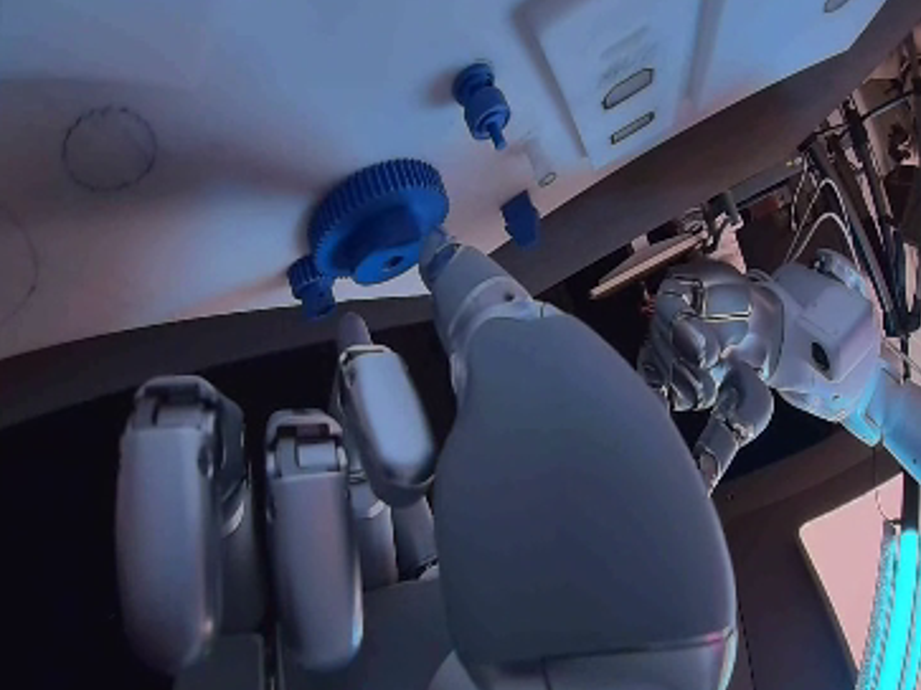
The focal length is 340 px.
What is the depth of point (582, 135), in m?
0.13
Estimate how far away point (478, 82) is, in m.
0.09
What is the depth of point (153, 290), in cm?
10.0
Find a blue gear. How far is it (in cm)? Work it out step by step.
Pixel: (371, 227)
Opposite edges: (314, 259), (442, 186)
Span in the image = √((442 - 314)² + (259 - 186)²) = 147 px
True span ≈ 5.5 cm
Depth = focal length · true span / span in the image = 340 · 5.5 / 147 = 12.7 cm
